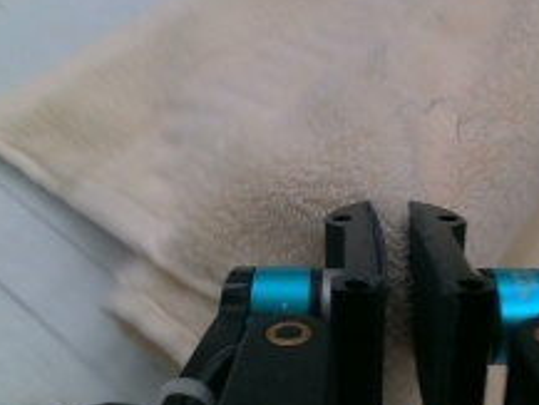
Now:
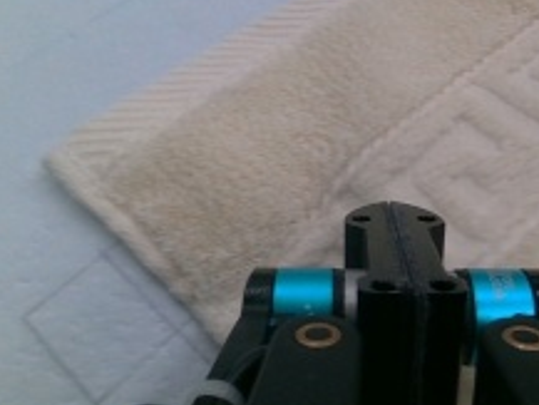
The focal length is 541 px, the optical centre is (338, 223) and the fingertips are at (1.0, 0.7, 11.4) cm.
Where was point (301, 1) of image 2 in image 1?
[149, 11]
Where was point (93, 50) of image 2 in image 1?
out of view
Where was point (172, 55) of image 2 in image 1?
[51, 53]
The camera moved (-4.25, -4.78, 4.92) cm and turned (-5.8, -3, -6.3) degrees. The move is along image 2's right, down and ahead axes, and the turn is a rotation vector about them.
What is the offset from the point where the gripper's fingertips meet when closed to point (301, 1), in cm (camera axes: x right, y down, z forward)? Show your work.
Same point in image 1: (149, 11)
Lens distortion: small
Without the rotation = (149, 11) rotated by (5.8, 3, 6.3) degrees = (200, -70)
Shift in x = 200 - 301 = -101 px
Pixels from centre = 200 - 338 = -138 px
Depth = (focal length × move right - pixels from centre × move ahead) / shift = (541 × (-4.25) - (-138) × 4.92) / (-101) = (-2299.25 - (-678.96)) / (-101) = -1620.29 / (-101) = 16.0 cm
Right of the camera = (x - centre x) × depth / focal length = (301 - 338) × 16.0 / 541 = -1.1 cm
Down from the camera = (y - centre y) × depth / focal length = (1 - 223) × 16.0 / 541 = -6.6 cm
From the fingertips = (right, down, depth) - fingertips = (-1.1, -6.6, 16.0) - (1.0, 0.7, 11.4) = (-2.1, -7.3, 4.6) cm
Is that point where the fingertips would close? no
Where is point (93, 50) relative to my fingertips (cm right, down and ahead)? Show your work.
Same point in image 1: out of view, so can't triangulate
Depth by eye ≈ 14.0 cm
Right of the camera = (x - centre x) × depth / focal length = (93 - 338) × 14.0 / 541 = -6.3 cm
Down from the camera = (y - centre y) × depth / focal length = (50 - 223) × 14.0 / 541 = -4.5 cm
From the fingertips = (right, down, depth) - fingertips = (-6.3, -4.5, 14.0) - (1.0, 0.7, 11.4) = (-7.3, -5.2, 2.6) cm
Is that point where the fingertips would close? no
